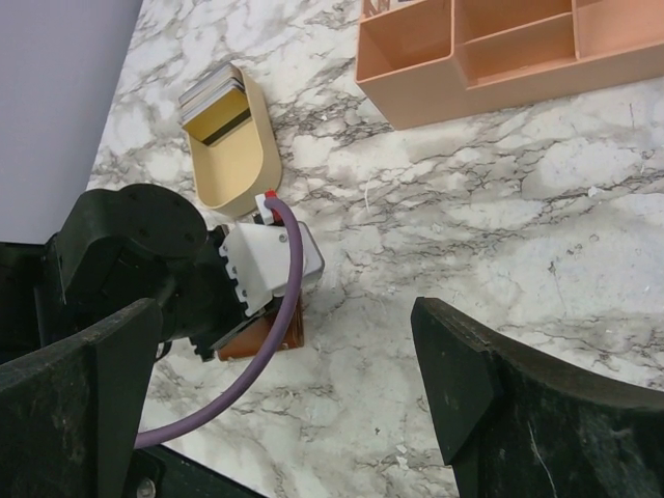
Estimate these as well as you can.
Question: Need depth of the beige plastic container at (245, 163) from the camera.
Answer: around 55.2 cm

